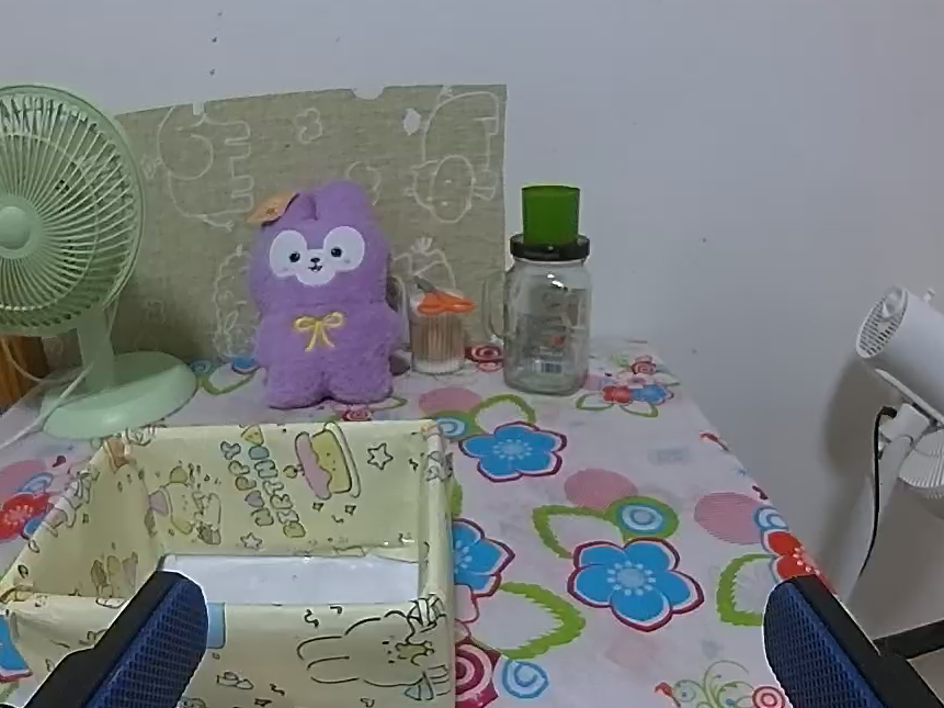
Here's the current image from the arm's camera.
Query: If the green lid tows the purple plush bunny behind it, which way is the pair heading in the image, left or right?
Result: Right.
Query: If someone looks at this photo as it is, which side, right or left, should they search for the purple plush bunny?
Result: Left.
